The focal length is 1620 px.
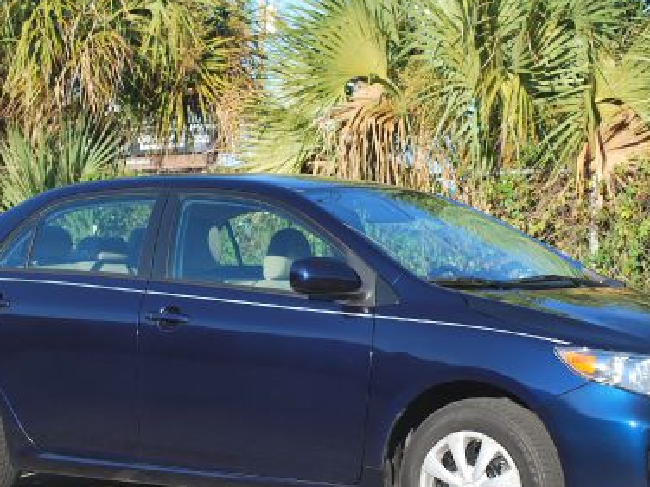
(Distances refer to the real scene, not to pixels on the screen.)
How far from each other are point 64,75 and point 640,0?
5.32 m

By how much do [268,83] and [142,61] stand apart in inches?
84.0

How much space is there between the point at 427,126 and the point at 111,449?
5.40m

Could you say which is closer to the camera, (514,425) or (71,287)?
(514,425)

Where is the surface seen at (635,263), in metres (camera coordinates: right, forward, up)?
(2.12, 11.07, -0.14)

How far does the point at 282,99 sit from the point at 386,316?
22.0 ft

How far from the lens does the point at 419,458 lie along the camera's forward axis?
6.36m

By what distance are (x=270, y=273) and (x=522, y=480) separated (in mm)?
1534

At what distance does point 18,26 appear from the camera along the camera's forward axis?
14.8 meters

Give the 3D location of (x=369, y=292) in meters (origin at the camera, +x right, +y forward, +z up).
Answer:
(0.18, 6.66, -0.20)

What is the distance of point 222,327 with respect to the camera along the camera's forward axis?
6.94 metres

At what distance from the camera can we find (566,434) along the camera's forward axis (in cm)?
605

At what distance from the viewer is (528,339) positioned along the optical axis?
244 inches

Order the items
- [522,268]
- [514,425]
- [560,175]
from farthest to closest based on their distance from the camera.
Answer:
1. [560,175]
2. [522,268]
3. [514,425]

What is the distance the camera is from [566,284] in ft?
23.6

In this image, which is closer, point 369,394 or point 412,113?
point 369,394

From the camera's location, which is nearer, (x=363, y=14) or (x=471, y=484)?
(x=471, y=484)

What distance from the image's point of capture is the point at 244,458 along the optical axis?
22.6ft

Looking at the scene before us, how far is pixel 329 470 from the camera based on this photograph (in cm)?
667

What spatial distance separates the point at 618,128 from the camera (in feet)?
37.7

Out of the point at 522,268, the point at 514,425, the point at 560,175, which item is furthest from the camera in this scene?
the point at 560,175

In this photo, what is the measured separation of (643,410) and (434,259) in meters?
1.36

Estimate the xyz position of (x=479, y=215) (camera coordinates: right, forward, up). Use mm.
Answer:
(761, 7964, 140)
